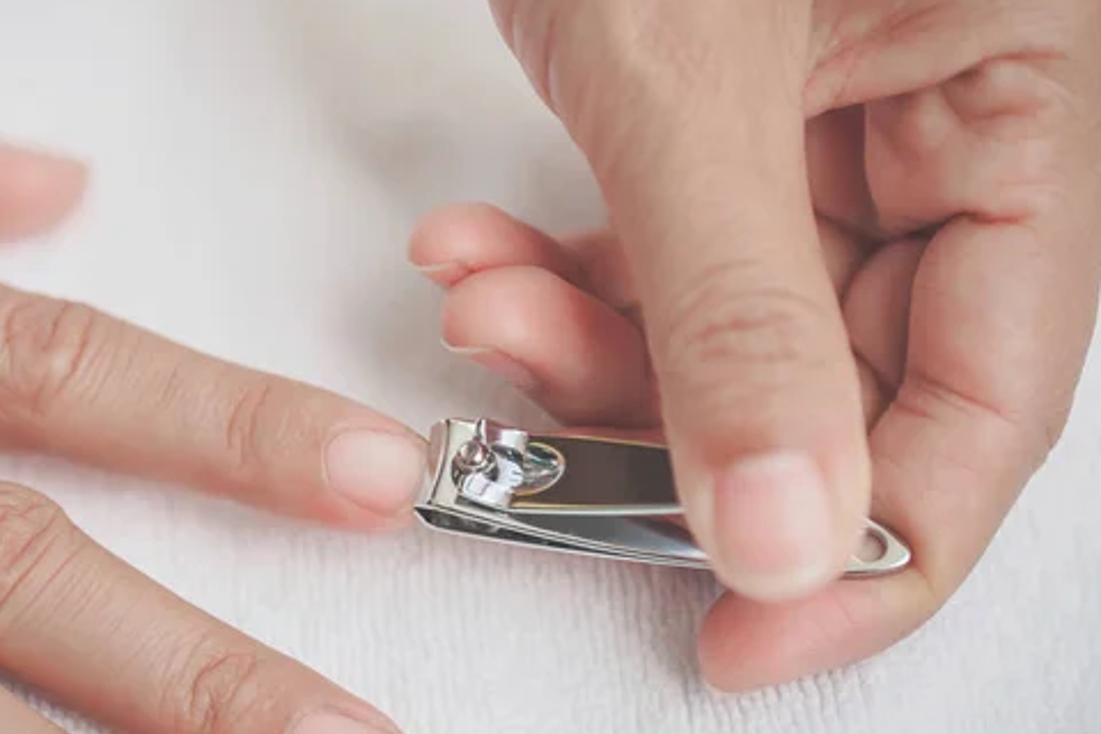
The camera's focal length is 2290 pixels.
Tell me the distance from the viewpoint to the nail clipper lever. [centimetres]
The depth is 25.7 centimetres.

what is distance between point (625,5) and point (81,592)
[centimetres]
roughly 9.0 centimetres

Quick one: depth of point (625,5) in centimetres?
Depth: 24.6 centimetres.

